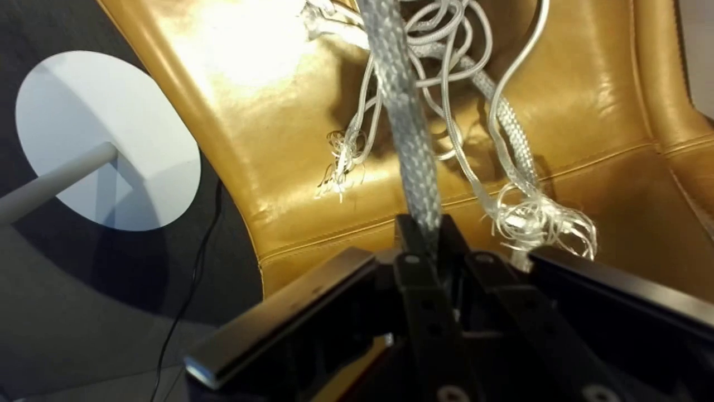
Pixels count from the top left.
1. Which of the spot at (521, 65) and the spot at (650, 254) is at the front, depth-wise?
the spot at (650, 254)
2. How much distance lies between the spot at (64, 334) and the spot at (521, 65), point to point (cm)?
200.9cm
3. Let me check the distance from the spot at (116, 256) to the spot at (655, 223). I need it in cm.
161.0cm
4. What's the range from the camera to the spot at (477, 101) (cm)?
39.3cm
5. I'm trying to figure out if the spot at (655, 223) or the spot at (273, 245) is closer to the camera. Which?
the spot at (655, 223)
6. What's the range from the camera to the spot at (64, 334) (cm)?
169.4cm
